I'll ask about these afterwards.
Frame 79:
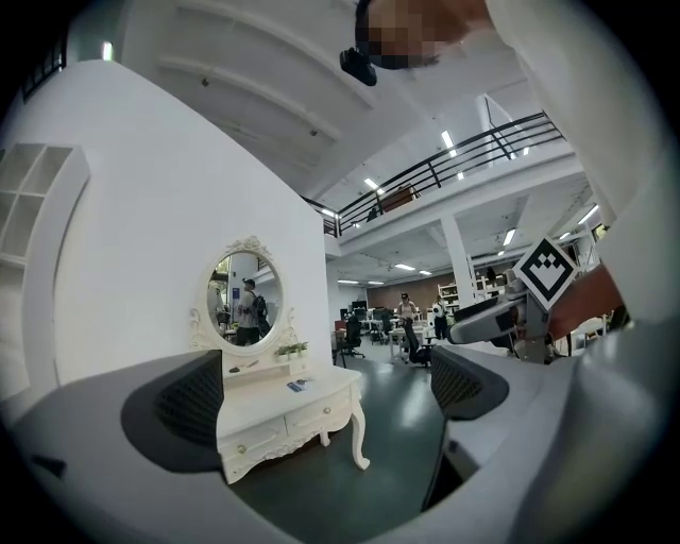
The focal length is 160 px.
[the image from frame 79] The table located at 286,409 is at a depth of 0.50 m.
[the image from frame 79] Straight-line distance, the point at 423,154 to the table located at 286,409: 5.51 m.
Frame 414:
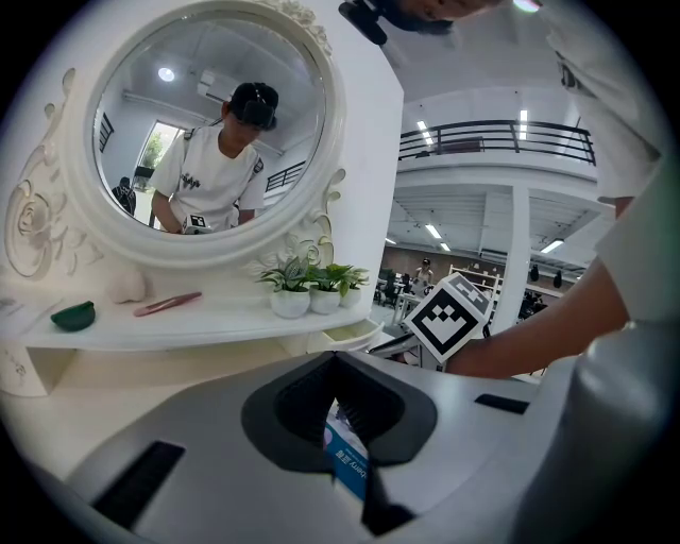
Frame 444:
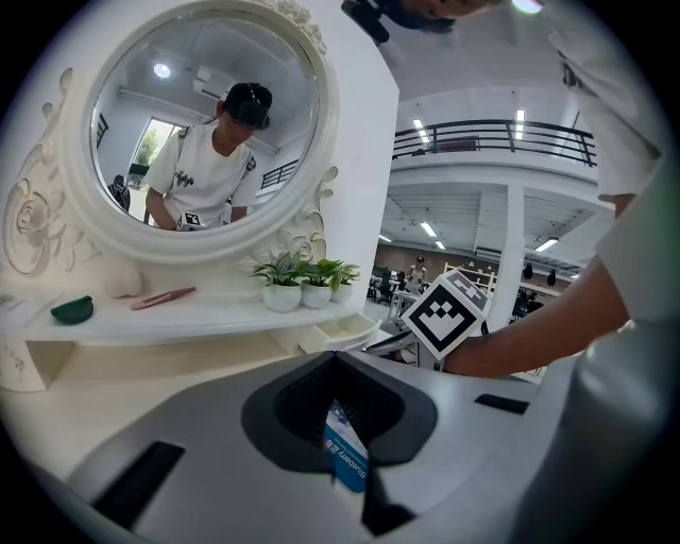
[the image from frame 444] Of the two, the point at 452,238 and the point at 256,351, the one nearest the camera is the point at 256,351.
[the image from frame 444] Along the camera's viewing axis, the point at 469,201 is 2.44 m out.
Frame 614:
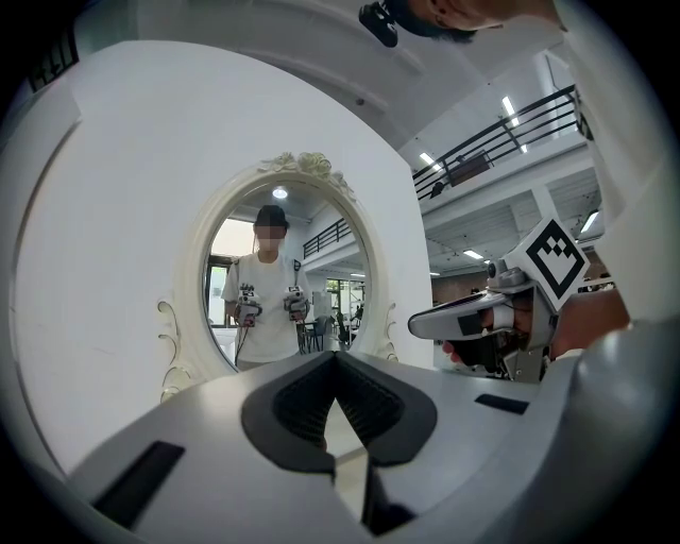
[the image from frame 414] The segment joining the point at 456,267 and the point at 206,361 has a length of 6.33 m.
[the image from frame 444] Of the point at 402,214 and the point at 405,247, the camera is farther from the point at 405,247.
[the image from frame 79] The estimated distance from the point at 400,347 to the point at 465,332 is 4.16 m.
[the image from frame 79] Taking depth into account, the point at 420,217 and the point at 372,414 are 2.95 m apart.
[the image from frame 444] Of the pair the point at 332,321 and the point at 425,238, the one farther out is the point at 425,238.
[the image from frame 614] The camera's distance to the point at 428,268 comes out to 0.78 m.
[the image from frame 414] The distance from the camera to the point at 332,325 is 0.26 m.
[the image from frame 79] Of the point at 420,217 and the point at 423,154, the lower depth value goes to the point at 420,217.
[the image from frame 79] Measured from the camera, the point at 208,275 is 0.73 m away.
